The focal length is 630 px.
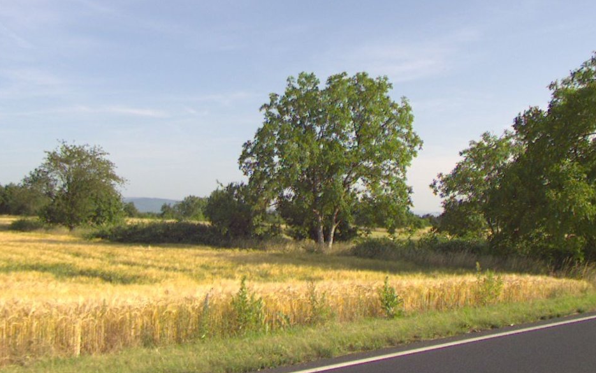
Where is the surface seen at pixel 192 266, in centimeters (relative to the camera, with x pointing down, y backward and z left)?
(304, -2462, 418)

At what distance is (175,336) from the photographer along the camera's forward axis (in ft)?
33.1

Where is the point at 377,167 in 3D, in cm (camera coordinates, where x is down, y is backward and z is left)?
(-102, -3769, -454)

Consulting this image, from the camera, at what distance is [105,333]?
376 inches

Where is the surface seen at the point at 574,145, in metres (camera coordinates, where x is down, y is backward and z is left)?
(-1.55, -27.11, -11.22)

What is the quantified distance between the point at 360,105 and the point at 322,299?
30.7 meters

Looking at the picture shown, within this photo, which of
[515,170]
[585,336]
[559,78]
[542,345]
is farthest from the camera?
[559,78]

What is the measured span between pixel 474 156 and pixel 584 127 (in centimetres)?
1437

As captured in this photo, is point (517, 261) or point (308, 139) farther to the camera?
point (308, 139)

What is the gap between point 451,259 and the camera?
100ft

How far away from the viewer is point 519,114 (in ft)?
101

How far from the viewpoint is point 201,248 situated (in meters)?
34.2

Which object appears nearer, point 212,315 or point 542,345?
point 542,345

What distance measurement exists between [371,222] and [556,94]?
15.0m

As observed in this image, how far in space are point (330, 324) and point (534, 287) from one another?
1043 centimetres

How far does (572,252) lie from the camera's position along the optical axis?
28410 millimetres

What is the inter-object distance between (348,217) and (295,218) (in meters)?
9.67

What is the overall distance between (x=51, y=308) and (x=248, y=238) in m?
30.6

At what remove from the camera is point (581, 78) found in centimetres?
2867

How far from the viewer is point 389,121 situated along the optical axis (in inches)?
1553

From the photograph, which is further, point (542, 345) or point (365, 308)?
point (365, 308)

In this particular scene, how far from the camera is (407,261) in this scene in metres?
29.1

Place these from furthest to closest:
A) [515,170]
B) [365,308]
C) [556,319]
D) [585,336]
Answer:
1. [515,170]
2. [365,308]
3. [556,319]
4. [585,336]
